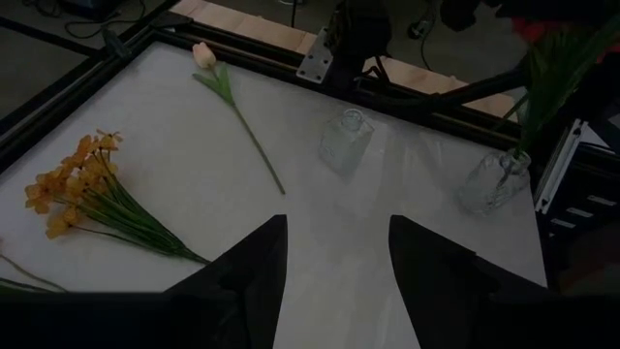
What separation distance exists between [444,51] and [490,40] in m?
0.596

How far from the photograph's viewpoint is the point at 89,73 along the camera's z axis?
0.503 meters

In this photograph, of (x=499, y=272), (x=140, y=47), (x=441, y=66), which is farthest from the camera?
(x=441, y=66)

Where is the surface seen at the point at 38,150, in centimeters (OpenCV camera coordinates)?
(-37.2, -3.6, 42.1)

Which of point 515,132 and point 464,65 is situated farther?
point 464,65

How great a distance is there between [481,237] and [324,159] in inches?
10.21

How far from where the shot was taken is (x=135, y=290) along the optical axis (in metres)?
0.339

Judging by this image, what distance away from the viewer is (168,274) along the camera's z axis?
35.4cm

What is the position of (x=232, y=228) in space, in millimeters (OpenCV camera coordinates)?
(-101, 65, 401)

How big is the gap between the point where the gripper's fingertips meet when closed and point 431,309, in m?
0.041

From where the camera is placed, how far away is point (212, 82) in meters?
0.548

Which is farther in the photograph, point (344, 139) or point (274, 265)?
point (344, 139)

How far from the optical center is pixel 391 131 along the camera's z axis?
0.556 meters

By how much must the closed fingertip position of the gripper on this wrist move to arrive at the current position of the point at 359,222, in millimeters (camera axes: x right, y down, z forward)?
(56, 44, 327)

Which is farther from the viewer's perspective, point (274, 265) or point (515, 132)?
point (515, 132)

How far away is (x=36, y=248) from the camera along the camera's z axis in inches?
13.69

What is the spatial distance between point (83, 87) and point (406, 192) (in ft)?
1.730

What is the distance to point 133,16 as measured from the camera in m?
2.076

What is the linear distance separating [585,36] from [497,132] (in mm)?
334

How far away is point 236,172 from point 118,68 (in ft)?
0.973

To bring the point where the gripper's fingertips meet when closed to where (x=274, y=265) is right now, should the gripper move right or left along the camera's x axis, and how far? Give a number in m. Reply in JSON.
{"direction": "left", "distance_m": 0.020}

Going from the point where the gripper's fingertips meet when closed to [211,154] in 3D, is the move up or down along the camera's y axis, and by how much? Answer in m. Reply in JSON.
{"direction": "up", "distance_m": 0.053}

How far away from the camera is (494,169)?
0.426 m

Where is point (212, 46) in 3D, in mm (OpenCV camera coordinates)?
(-189, -249, 593)

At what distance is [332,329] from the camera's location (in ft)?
1.147

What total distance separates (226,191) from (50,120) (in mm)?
276

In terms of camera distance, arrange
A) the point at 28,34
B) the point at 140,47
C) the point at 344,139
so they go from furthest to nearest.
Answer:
1. the point at 28,34
2. the point at 140,47
3. the point at 344,139
